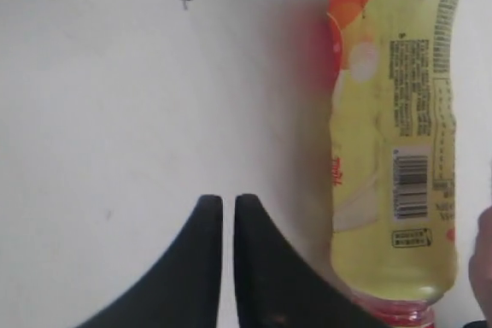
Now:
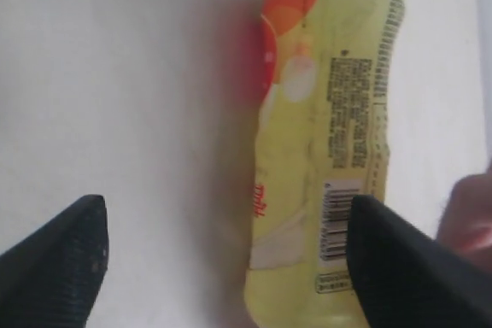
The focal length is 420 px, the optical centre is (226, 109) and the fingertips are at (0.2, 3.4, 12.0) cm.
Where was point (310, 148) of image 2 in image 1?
[378, 120]
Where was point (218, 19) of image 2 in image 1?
[289, 20]
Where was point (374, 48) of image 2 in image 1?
[430, 29]
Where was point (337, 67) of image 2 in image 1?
[397, 49]
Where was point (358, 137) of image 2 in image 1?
[421, 108]
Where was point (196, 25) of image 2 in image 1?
[271, 26]
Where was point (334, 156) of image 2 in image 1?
[400, 126]
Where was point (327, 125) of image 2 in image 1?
[392, 100]
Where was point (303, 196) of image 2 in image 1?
[374, 163]
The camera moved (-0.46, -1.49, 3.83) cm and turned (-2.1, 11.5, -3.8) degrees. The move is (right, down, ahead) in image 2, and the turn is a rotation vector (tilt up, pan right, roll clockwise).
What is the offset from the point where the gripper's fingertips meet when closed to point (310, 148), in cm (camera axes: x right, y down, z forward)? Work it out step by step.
In image 1: (378, 120)
Lens distortion: small
With the camera's turn undone = (378, 120) rotated by (2.1, -11.5, 3.8) degrees = (287, 111)
Shift in y = 111 - 148 = -37 px
Pixels from centre = 111 - 109 = 2 px
Depth = (focal length * move down - pixels from centre * move ahead) / shift = (420 * (-1.49) - 2 * 3.83) / (-37) = (-625.8 - 7.66) / (-37) = -633.46 / (-37) = 17.1 cm
Right of the camera = (x - centre x) * depth / focal length = (310 - 226) * 17.1 / 420 = 3.4 cm
Down from the camera = (y - centre y) * depth / focal length = (148 - 109) * 17.1 / 420 = 1.6 cm
Offset = (right, down, depth) - fingertips = (3.4, 1.6, 17.1) - (0.2, 3.4, 12.0) = (3.2, -1.8, 5.1) cm
Would the fingertips close on that exact spot? no
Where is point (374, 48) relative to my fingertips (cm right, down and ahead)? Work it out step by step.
In image 1: (430, 29)
Lens distortion: small
With the camera's turn undone = (430, 29) rotated by (2.1, -11.5, 3.8) degrees = (340, 29)
Shift in x = 340 - 374 = -34 px
Pixels from centre = 340 - 226 = 114 px
Depth = (focal length * move right - pixels from centre * move ahead) / shift = (420 * (-0.46) - 114 * 3.83) / (-34) = (-193.2 - 436.62) / (-34) = -629.82 / (-34) = 18.5 cm
Right of the camera = (x - centre x) * depth / focal length = (374 - 226) * 18.5 / 420 = 6.5 cm
Down from the camera = (y - centre y) * depth / focal length = (48 - 109) * 18.5 / 420 = -2.7 cm
Offset = (right, down, depth) - fingertips = (6.5, -2.7, 18.5) - (0.2, 3.4, 12.0) = (6.3, -6.1, 6.5) cm
Would the fingertips close on that exact spot? no
